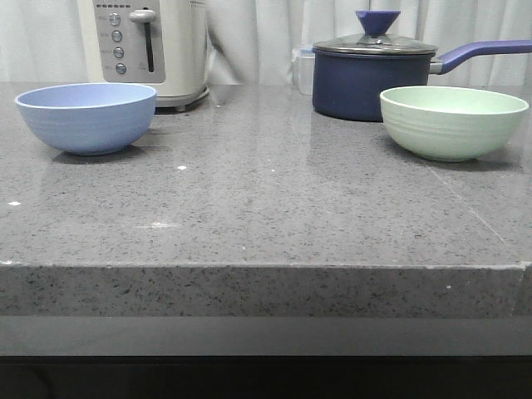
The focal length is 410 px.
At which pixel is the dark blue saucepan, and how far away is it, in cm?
(352, 74), 52.8 cm
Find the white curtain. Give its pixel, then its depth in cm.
(252, 41), 83.6 cm
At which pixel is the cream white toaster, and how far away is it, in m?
(159, 45), 0.542 m
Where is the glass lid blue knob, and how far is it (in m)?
(378, 24), 0.554 m
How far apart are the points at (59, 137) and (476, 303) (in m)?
0.367
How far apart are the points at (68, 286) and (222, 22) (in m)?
0.701
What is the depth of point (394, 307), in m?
0.255
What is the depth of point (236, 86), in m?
0.880
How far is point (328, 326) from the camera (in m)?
0.286
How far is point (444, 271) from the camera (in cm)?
24.4
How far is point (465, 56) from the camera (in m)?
0.576
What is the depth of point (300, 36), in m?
0.814
